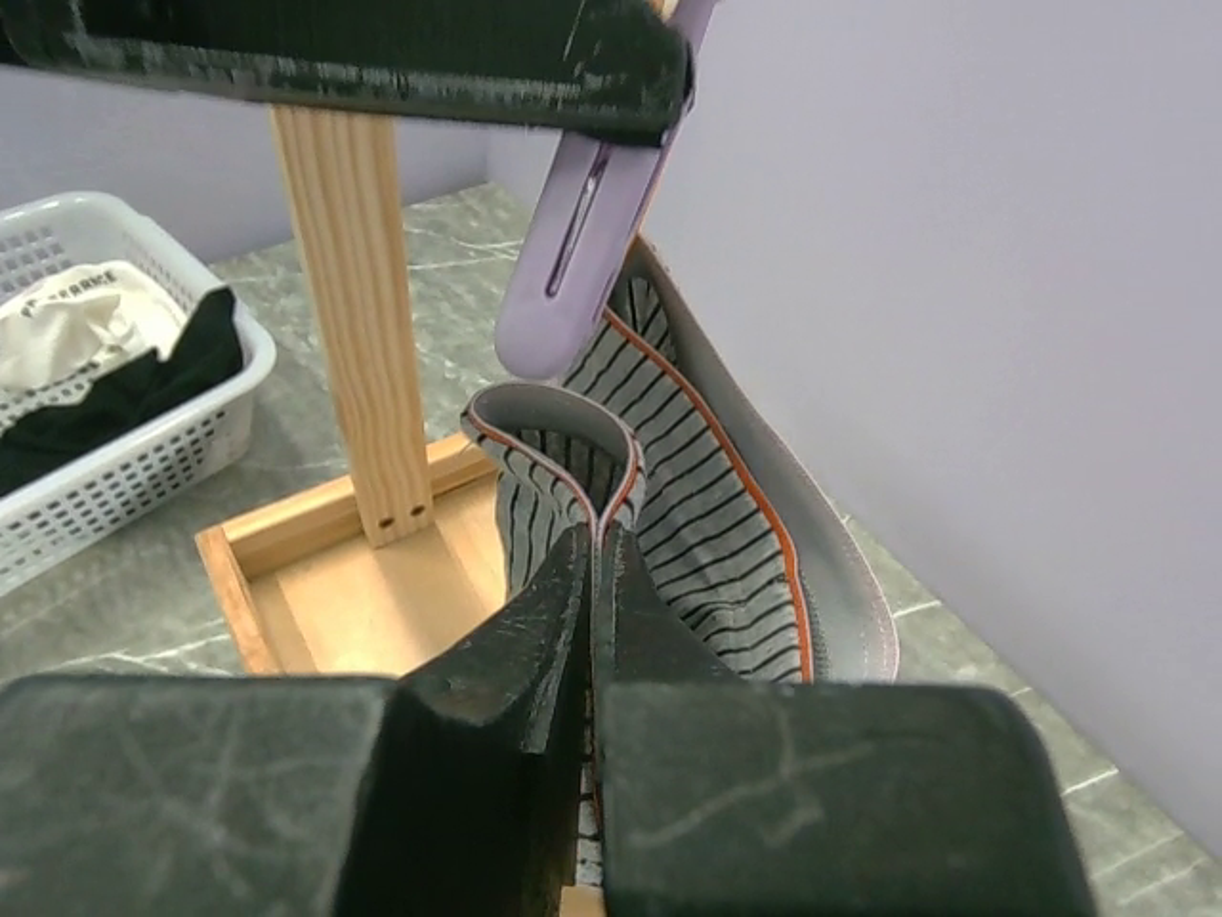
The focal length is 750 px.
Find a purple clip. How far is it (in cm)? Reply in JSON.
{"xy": [600, 182], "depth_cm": 12.0}
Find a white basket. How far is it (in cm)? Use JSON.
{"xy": [111, 486], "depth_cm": 46.2}
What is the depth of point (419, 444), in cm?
46.9
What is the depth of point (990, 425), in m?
0.470
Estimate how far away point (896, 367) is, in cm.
51.1
